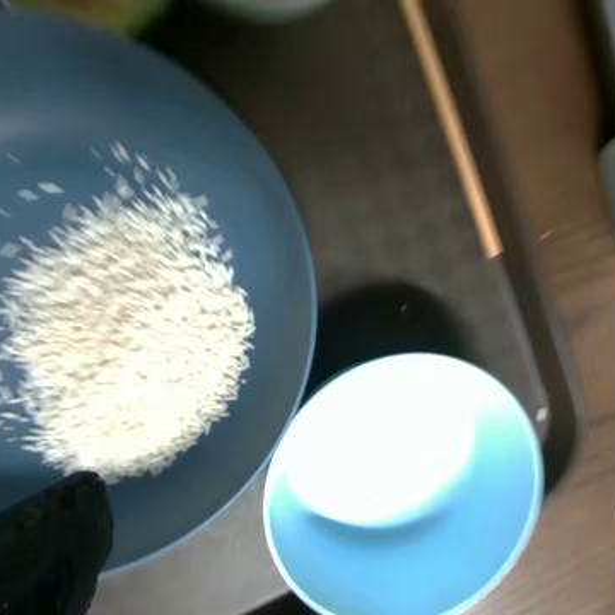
Nudge the rice at pixel 118,340 a little rightward in the picture: are the wooden stick at pixel 458,147 and the rice at pixel 118,340 then closer together or further apart?
1. further apart 2. closer together
=> 2
To put the rice at pixel 118,340 at the image centre by turning the camera, should the camera turn right or left?
1. left 2. right
=> 1
